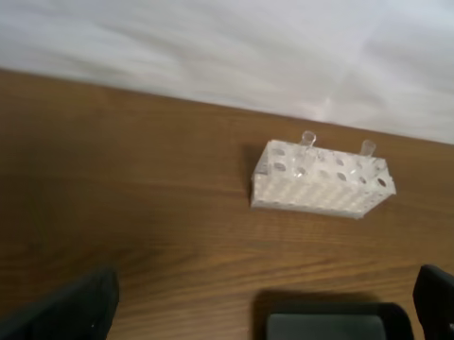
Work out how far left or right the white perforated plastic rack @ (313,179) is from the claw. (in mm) right by 54
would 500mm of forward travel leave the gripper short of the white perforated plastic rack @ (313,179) no
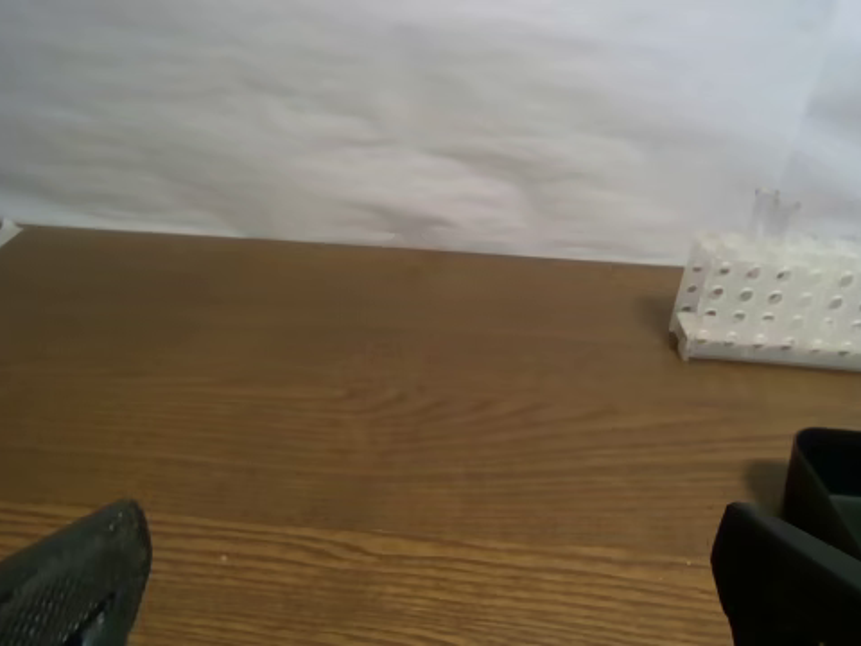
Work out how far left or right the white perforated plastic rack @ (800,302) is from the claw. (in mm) right by 271
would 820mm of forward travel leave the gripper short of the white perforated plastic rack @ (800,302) no
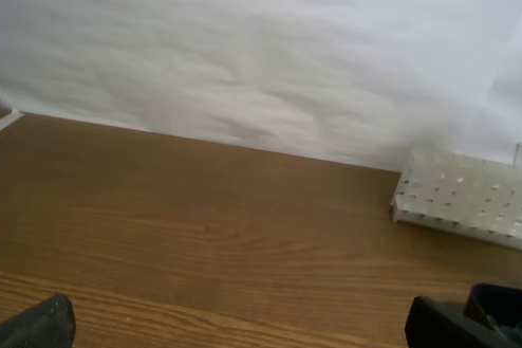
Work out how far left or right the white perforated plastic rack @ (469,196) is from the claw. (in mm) right by 283
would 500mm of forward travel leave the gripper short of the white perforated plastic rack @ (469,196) no
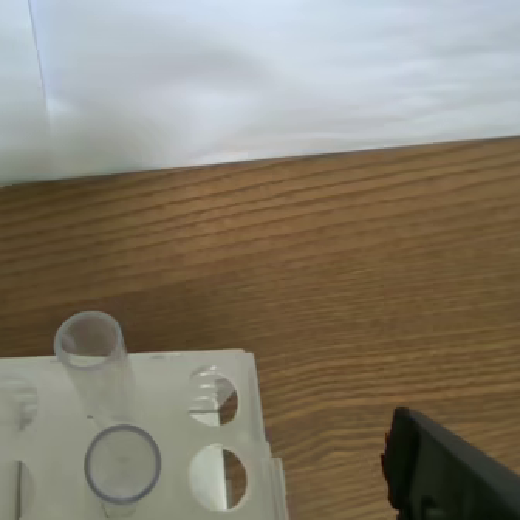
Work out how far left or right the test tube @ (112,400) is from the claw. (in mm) left by 26
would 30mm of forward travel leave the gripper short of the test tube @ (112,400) yes
